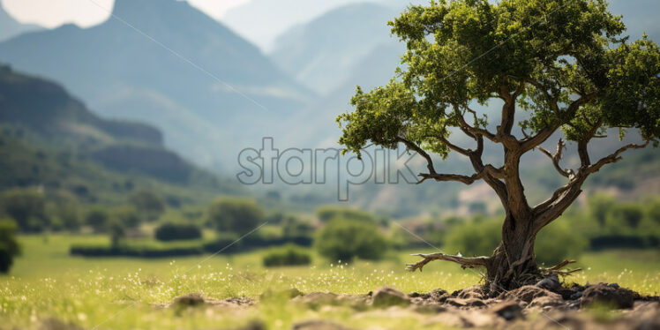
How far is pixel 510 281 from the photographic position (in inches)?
754

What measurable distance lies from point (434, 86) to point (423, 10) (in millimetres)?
3390

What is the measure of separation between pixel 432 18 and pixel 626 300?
1090cm

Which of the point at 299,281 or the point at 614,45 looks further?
the point at 299,281

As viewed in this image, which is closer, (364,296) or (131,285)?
(364,296)

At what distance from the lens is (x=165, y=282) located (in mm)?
21812

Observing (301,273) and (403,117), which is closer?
(403,117)

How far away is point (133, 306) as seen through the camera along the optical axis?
13.9 m

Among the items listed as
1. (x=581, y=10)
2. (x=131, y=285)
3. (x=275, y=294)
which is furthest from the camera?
(x=131, y=285)

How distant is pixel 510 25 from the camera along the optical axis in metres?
16.6

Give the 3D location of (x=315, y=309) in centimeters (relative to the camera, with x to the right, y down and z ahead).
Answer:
(-37, 368, 1332)

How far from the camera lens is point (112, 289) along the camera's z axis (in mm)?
19688

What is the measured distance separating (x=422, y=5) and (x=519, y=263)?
10.1m

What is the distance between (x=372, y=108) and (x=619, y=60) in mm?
8589

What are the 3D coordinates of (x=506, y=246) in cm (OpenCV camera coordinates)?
(667, 308, 1972)

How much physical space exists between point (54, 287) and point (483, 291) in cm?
1681

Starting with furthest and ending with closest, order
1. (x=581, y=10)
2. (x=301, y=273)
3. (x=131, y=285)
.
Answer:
(x=301, y=273) > (x=131, y=285) > (x=581, y=10)

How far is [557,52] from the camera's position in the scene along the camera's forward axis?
18.3m

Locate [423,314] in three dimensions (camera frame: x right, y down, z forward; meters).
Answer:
(2.27, 3.62, 12.64)

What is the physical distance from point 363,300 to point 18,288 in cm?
1467

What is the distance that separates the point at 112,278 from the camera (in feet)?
75.0

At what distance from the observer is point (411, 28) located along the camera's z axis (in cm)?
1930

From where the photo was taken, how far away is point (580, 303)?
49.0 ft
